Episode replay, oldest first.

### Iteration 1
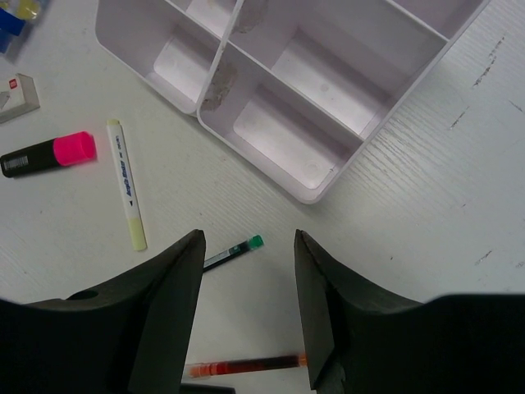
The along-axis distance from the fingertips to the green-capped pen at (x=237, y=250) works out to 6.0 cm.

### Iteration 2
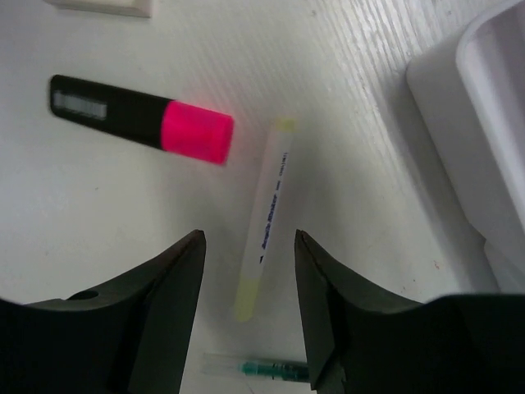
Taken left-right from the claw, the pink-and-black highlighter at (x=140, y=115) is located 5.7 cm left.
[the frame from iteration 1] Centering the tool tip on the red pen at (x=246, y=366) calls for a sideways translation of 0.9 cm left.

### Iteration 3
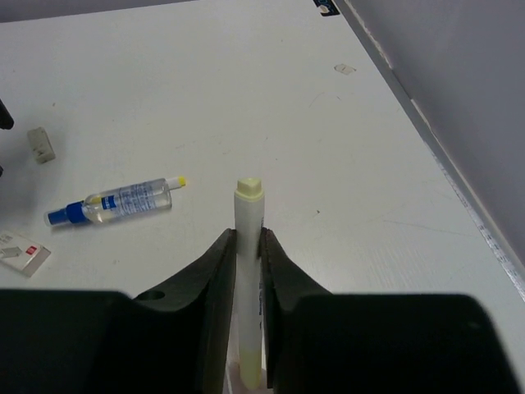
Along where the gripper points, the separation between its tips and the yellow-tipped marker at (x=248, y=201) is 0.8 cm.
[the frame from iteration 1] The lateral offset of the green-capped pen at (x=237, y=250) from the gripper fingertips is 1.6 cm left.
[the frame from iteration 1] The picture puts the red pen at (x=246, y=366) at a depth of 28.3 cm.
